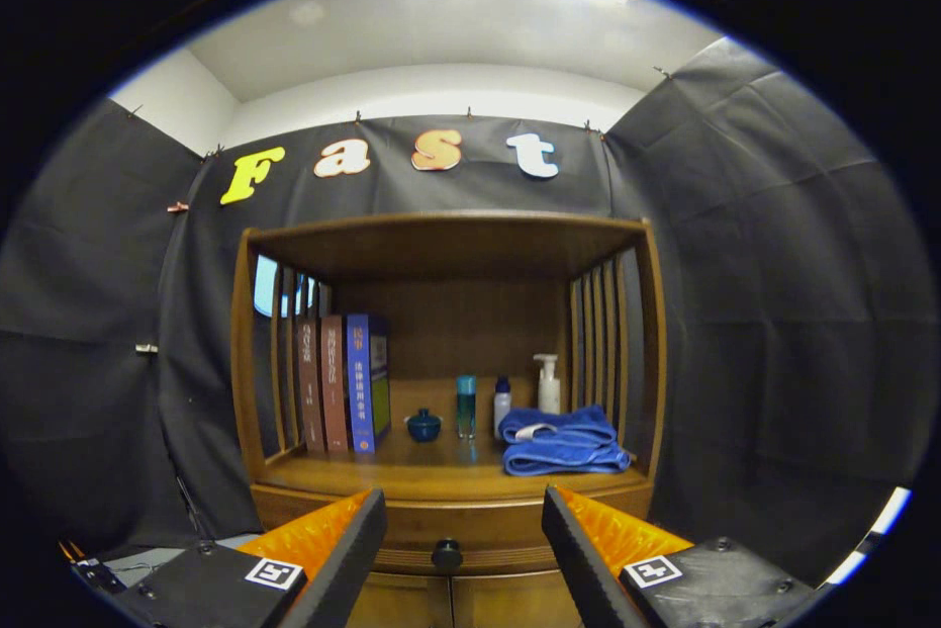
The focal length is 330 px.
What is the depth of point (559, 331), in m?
0.760
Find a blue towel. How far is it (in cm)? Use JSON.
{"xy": [583, 428], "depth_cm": 56.2}
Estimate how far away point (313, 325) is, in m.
0.562
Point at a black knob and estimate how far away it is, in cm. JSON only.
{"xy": [448, 557], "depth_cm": 39.2}
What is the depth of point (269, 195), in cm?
110.1
